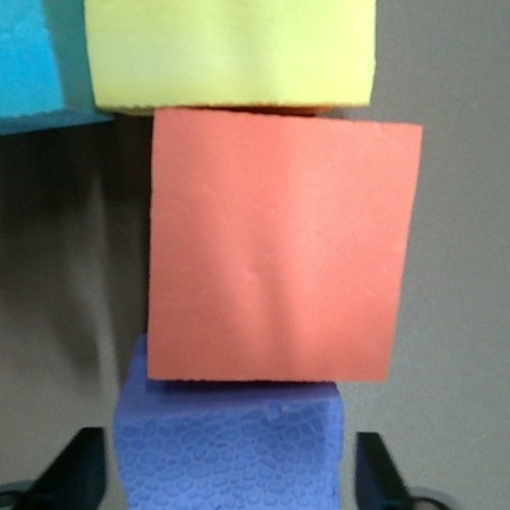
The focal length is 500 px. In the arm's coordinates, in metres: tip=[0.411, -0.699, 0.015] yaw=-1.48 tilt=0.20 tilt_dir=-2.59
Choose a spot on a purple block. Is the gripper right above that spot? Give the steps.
Purple block: at (230, 482)
Going straight down, the gripper lands at: (231, 463)
Gap right in the picture ≈ -0.001 m
Gap up in the picture ≈ 0.019 m (measured parallel to the ground, though from here the point appears below the landing spot)
Picture right, in the arm's axes = (cos(yaw), sin(yaw)) = (cos(-1.48), sin(-1.48)) = (0.091, -0.996)
Picture up, in the arm's axes = (-sin(yaw), cos(yaw)) = (0.996, 0.091)
Move = gap right × picture right + gap up × picture up = -0.001 × (0.091, -0.996) + 0.019 × (0.996, 0.091) = (0.019, 0.003) m
Target = tip + move = (0.411, -0.699) + (0.019, 0.003) = (0.430, -0.696) m
Distance to move = √(0.019² + 0.003²) = 0.019 m
Lined up (within 0.02 m)? 0.019 < 0.02, so yes
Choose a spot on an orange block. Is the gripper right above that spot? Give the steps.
Orange block: at (285, 247)
Going straight down, the gripper lands at: (231, 463)
Gap right in the picture ≈ 0.013 m
Gap up in the picture ≈ 0.080 m
Picture right, in the arm's axes = (cos(yaw), sin(yaw)) = (cos(-1.48), sin(-1.48)) = (0.091, -0.996)
Picture up, in the arm's axes = (-sin(yaw), cos(yaw)) = (0.996, 0.091)
Move = gap right × picture right + gap up × picture up = 0.013 × (0.091, -0.996) + 0.080 × (0.996, 0.091) = (0.081, -0.006) m
Target = tip + move = (0.411, -0.699) + (0.081, -0.006) = (0.492, -0.705) m
Distance to move = √(0.081² + (-0.006)²) = 0.081 m
Lined up (within 0.02 m)? 0.081 ≥ 0.02, so no
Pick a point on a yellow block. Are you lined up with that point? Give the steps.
Yellow block: at (233, 35)
Going straight down, the gripper lands at: (231, 463)
Gap right in the picture ≈ 0.003 m
Gap up in the picture ≈ 0.124 m
Picture right, in the arm's axes = (cos(yaw), sin(yaw)) = (cos(-1.48), sin(-1.48)) = (0.091, -0.996)
Picture up, in the arm's axes = (-sin(yaw), cos(yaw)) = (0.996, 0.091)
Move = gap right × picture right + gap up × picture up = 0.003 × (0.091, -0.996) + 0.124 × (0.996, 0.091) = (0.124, 0.008) m
Target = tip + move = (0.411, -0.699) + (0.124, 0.008) = (0.535, -0.691) m
Distance to move = √(0.124² + 0.008²) = 0.124 m
Lined up (within 0.02 m)? 0.124 ≥ 0.02, so no
